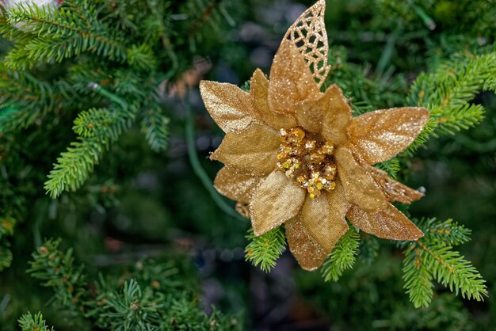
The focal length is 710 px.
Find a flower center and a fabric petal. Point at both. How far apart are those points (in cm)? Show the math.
Flower center: pixel (307, 161), depth: about 45.3 cm
Fabric petal: pixel (386, 131), depth: about 41.8 cm
Difference across the image: about 4.7 cm
Depth difference = 45.3 - 41.8 = 3.5 cm
Straight-line distance = sqrt(difference across the image^2 + depth difference^2) = sqrt(4.7^2 + 3.5^2) = 5.9 cm
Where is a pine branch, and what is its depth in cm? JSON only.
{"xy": [86, 148], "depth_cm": 48.5}
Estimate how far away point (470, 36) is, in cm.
52.9
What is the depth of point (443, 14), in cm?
53.0
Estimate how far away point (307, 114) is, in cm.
43.1
